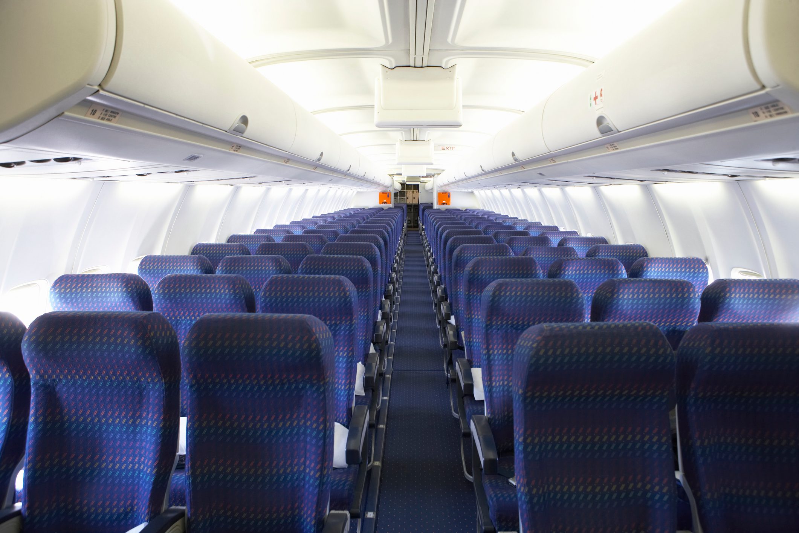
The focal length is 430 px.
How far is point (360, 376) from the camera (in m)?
3.090
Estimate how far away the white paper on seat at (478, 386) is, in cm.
293.0
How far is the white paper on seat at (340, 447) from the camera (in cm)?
228.7
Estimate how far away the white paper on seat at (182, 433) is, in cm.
241.8
